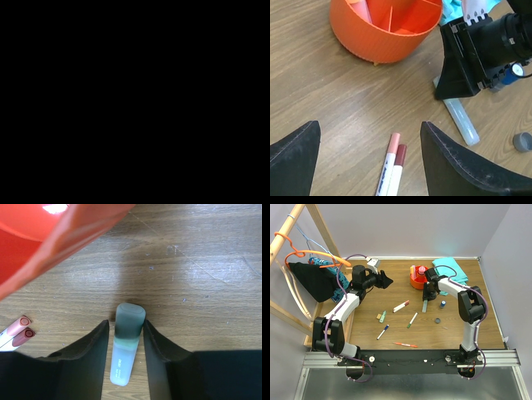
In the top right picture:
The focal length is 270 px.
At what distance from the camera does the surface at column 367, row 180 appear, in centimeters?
approx. 34.4 centimeters
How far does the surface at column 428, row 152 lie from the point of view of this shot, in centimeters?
approx. 13.0 centimeters
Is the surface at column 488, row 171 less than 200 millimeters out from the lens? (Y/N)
Y
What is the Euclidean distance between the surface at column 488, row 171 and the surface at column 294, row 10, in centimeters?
approx. 39.3 centimeters
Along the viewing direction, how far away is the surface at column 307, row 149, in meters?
approx. 0.121 meters
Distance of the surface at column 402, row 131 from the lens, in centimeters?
approx. 39.1 centimeters
